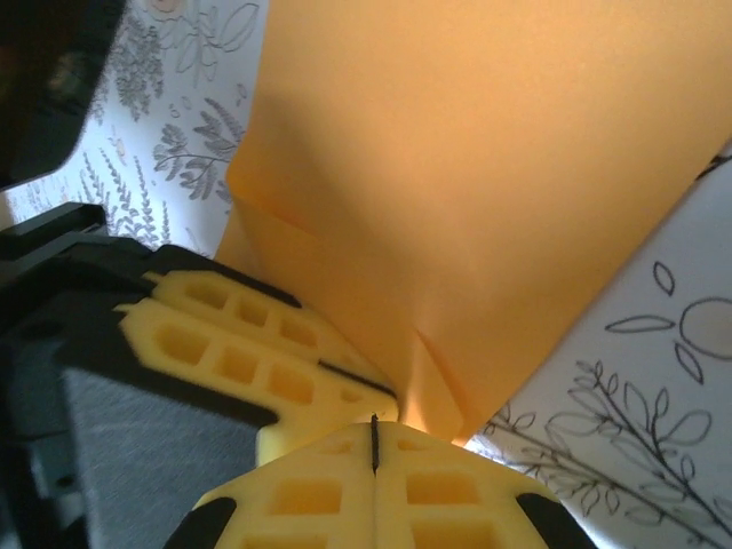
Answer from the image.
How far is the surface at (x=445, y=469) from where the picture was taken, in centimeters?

Estimated at 7cm.

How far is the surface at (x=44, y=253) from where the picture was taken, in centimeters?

Estimated at 9cm.

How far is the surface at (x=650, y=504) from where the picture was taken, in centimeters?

Estimated at 7cm.

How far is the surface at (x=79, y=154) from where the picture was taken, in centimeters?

Estimated at 24cm.

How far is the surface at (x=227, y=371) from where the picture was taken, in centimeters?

Estimated at 9cm.

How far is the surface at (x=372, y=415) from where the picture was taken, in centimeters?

Estimated at 9cm.

